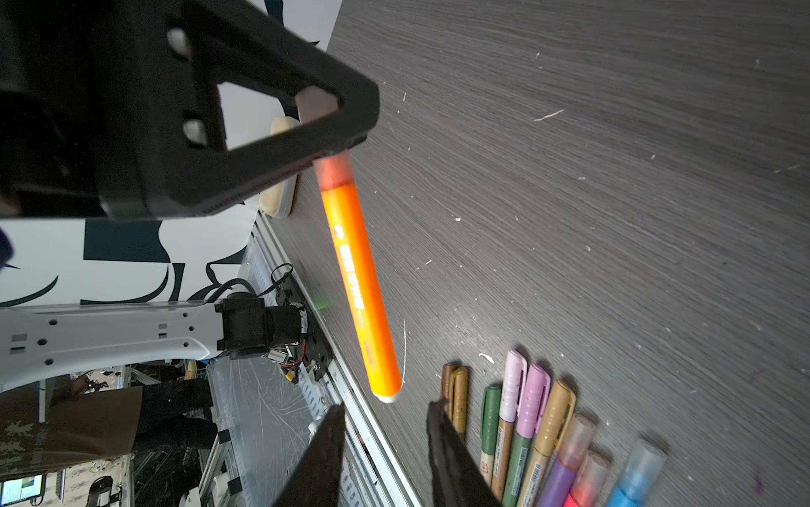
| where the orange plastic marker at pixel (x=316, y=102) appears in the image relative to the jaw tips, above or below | above |
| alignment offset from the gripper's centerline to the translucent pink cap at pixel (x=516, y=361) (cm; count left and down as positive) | (-11, +10) |
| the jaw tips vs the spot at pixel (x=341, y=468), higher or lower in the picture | higher |
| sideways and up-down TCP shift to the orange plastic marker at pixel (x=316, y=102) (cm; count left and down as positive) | (+3, -9) |
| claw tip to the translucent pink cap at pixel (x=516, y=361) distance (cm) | 19 |
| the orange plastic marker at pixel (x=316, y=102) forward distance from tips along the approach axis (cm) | 6 |
